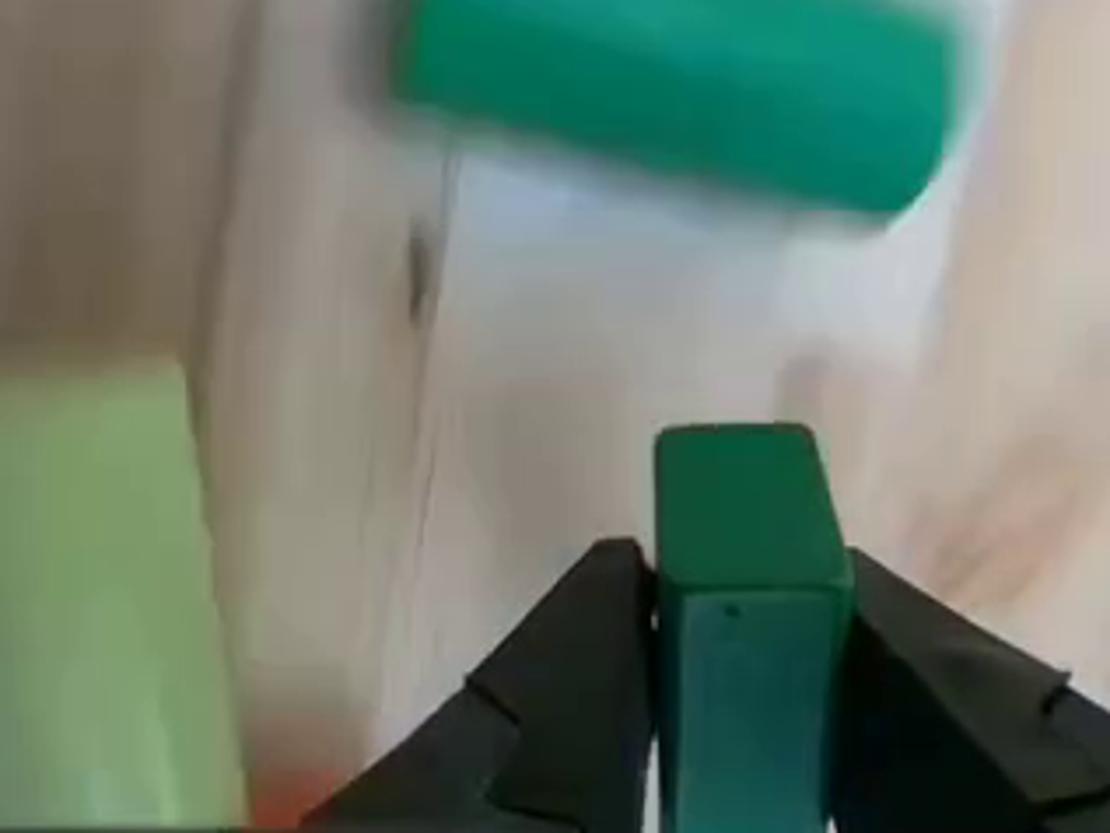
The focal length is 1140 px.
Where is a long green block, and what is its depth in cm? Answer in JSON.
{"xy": [758, 579], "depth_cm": 8.3}
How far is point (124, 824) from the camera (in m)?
0.120
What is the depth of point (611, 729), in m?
0.078
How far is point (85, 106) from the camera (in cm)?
12.7
